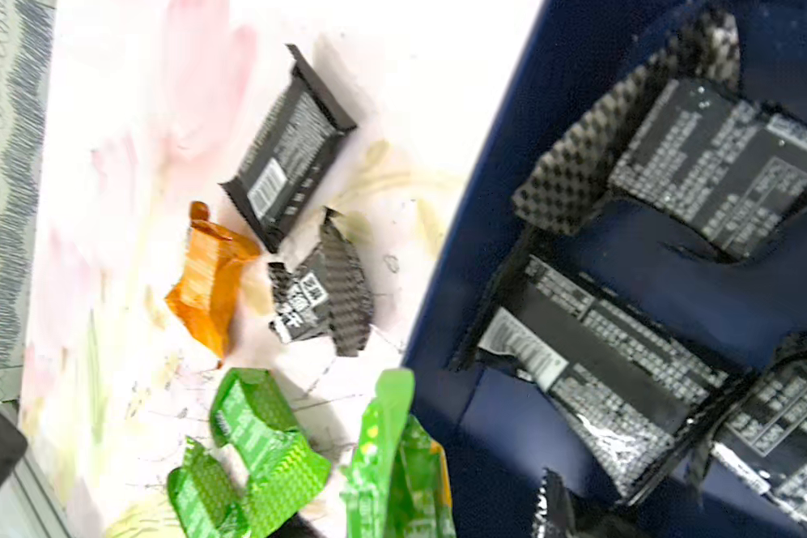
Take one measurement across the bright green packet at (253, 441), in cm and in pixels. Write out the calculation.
Real size ≈ 7.1 cm
Opposite edges: (219, 388), (298, 509)
Size in pixels = sqrt((298 - 219)^2 + (509 - 388)^2) = 145 px
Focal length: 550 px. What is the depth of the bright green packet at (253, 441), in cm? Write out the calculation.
Depth = focal length * real size / size in pixels = 550 * 7.1 / 145 = 26.9 cm
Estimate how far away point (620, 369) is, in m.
0.154
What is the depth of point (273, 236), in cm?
27.2
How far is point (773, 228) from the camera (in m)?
0.130
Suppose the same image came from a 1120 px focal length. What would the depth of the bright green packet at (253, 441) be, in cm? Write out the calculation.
Depth = focal length * real size / size in pixels = 1120 * 7.1 / 145 = 54.8 cm
